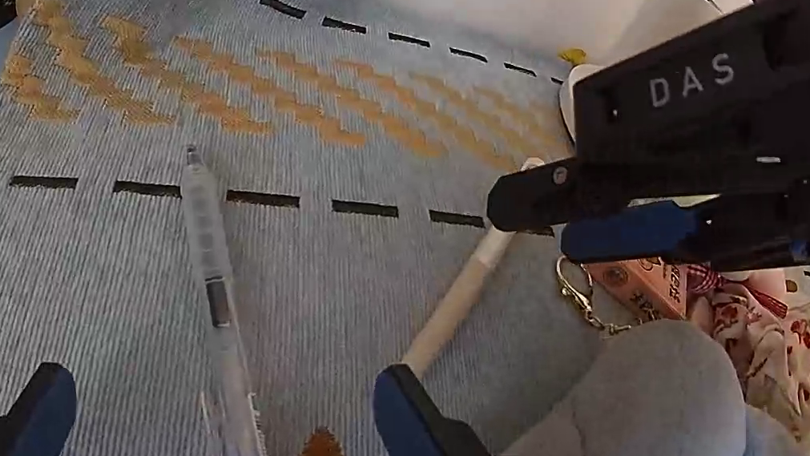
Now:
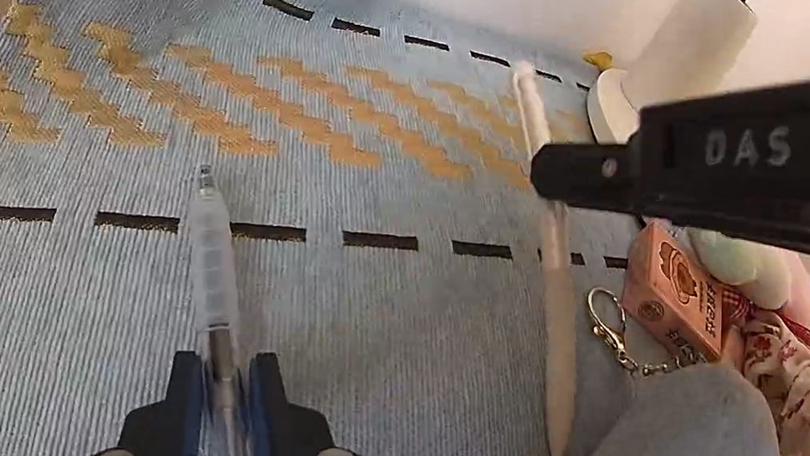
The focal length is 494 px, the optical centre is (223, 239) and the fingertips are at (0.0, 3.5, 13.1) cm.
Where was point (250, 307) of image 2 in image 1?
[251, 261]
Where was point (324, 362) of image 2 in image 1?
[317, 307]
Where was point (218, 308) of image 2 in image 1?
[211, 263]
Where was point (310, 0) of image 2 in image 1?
[303, 0]
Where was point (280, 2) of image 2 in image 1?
[275, 2]
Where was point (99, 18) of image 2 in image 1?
[115, 12]
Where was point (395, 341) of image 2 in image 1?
[379, 291]
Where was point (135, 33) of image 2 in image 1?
[146, 26]
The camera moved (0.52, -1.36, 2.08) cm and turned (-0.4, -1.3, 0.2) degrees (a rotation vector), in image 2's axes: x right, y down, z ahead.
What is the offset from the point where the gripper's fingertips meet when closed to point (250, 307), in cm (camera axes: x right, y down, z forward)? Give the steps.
Same point in image 1: (251, 261)
Lens distortion: small
Corrected for the turn = (251, 261) rotated by (0.4, 1.3, -0.2) degrees = (262, 257)
Shift in y = 257 - 307 = -50 px
Pixels from centre = 257 - 239 = 18 px
Depth = (focal length * move down - pixels from centre * move ahead) / shift = (494 * (-1.36) - 18 * 2.08) / (-50) = (-671.84 - 37.44) / (-50) = -709.28 / (-50) = 14.2 cm
Right of the camera = (x - centre x) * depth / focal length = (250 - 223) * 14.2 / 494 = 0.8 cm
Down from the camera = (y - centre y) * depth / focal length = (307 - 239) * 14.2 / 494 = 2.0 cm
Offset = (right, down, depth) - fingertips = (0.8, 2.0, 14.2) - (0.0, 3.5, 13.1) = (0.8, -1.5, 1.1) cm
Between the fingers? no
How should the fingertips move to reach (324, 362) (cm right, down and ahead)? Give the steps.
Same point in image 1: (317, 307)
Lens distortion: small
Corrected for the turn = (317, 307) rotated by (0.4, 1.3, -0.2) degrees = (329, 303)
Shift in y = 303 - 362 = -59 px
Pixels from centre = 303 - 239 = 64 px
Depth = (focal length * move down - pixels from centre * move ahead) / shift = (494 * (-1.36) - 64 * 2.08) / (-59) = (-671.84 - 133.12) / (-59) = -804.96 / (-59) = 13.6 cm
Right of the camera ~ 2.9 cm
Down from the camera ~ 3.5 cm
Offset = (right, down, depth) - fingertips = (2.9, 3.5, 13.6) - (0.0, 3.5, 13.1) = (2.9, 0.0, 0.5) cm
Between the fingers? maybe
